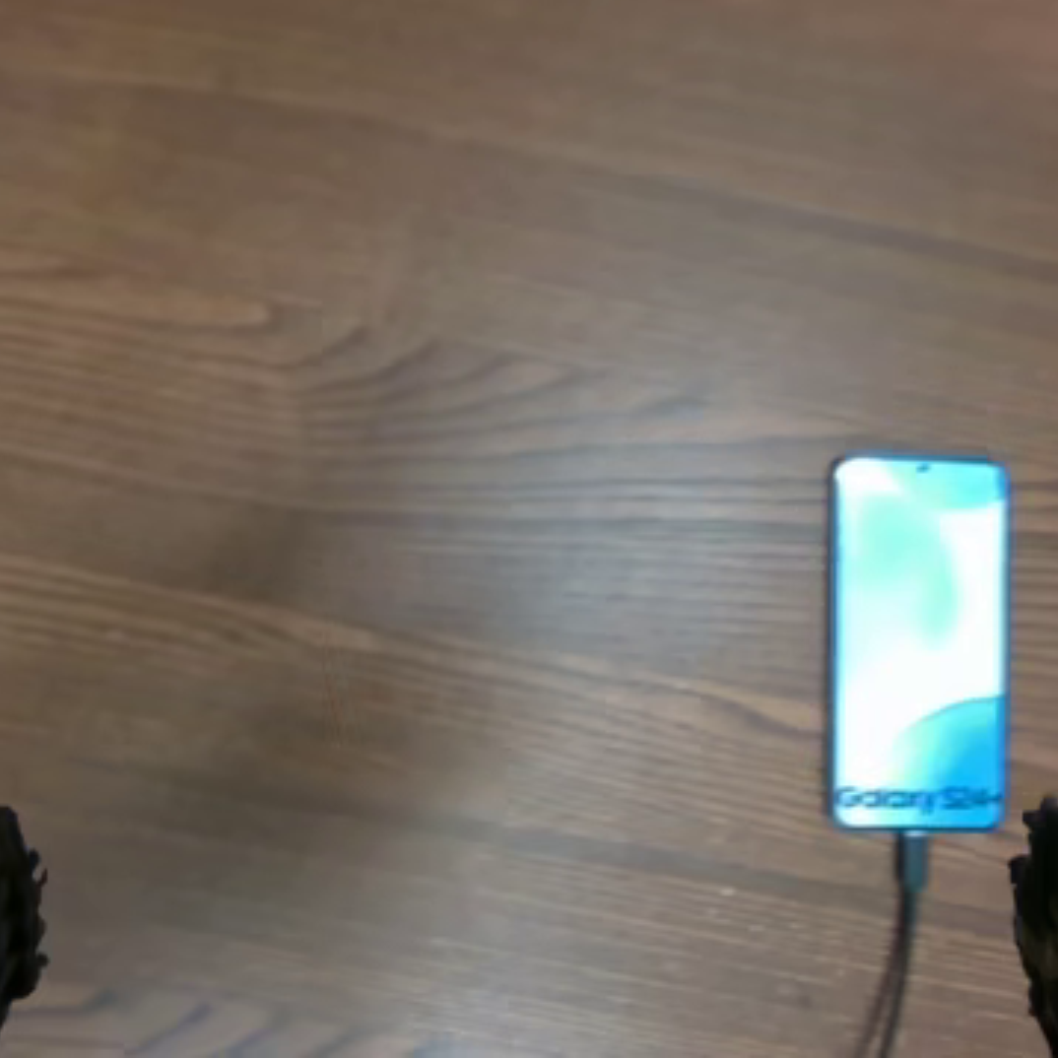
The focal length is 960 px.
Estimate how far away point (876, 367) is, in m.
0.418
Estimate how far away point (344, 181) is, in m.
0.406
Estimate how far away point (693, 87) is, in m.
0.419
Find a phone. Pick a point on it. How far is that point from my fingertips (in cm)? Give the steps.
Where the fingertips would meet: at (495, 867), depth: about 9.5 cm
Phone: at (920, 506), depth: about 40.7 cm
Forward = object depth - fingertip depth = 40.7 - 9.5 = 31.2 cm
Right of the fingertips: about 17.7 cm
Down from the fingertips: about -4.3 cm
Total distance = sqrt(forward^2 + right^2 + down^2) = sqrt(31.2^2 + 17.7^2 + (-4.3)^2) = 36.1 cm
